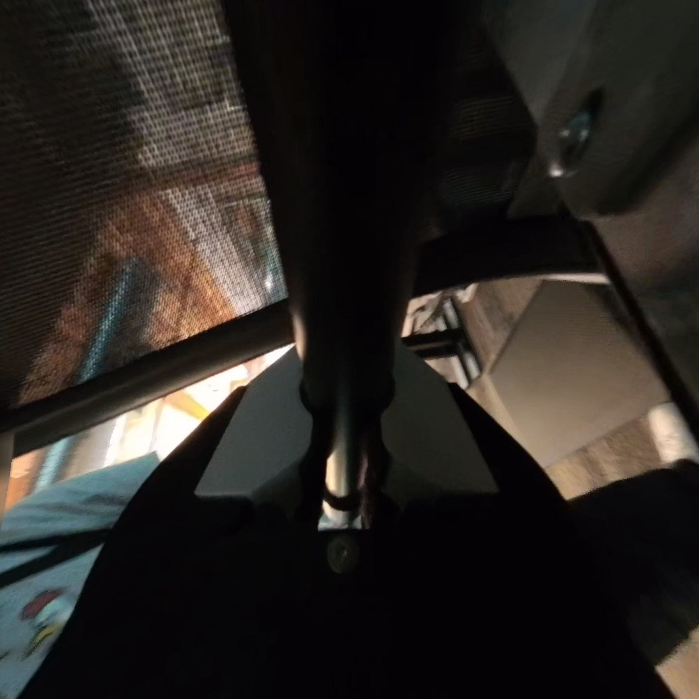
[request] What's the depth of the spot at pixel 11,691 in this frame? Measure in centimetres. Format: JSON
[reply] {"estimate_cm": 25}
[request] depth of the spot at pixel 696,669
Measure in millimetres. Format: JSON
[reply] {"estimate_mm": 630}
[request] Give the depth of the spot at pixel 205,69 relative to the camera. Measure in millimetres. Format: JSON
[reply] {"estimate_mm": 212}
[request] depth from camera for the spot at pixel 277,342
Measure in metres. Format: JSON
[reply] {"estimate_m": 0.13}
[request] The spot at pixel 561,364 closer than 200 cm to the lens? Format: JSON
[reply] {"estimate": true}
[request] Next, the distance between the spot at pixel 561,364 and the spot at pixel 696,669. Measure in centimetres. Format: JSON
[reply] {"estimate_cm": 73}
